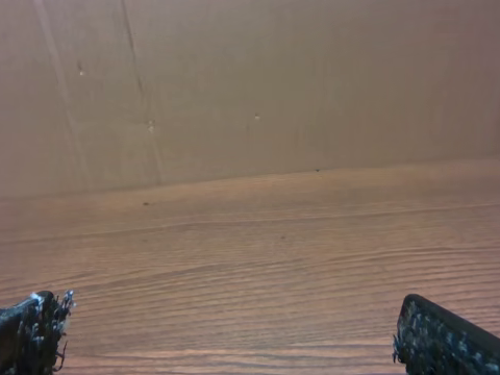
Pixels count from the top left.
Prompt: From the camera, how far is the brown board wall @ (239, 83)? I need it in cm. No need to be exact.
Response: The camera is 57 centimeters from the brown board wall @ (239, 83).

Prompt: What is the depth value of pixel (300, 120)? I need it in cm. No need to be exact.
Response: About 60 centimeters.

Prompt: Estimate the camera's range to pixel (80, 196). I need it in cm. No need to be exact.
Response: Roughly 64 centimeters.

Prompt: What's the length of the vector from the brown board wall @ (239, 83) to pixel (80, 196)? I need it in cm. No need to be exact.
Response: I'd say 37 centimeters.

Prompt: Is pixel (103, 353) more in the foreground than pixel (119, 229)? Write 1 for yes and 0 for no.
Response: 1

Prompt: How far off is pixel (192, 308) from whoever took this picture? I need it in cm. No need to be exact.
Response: 35 centimeters or so.

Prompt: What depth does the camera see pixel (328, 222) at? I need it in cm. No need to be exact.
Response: It's about 47 centimeters away.

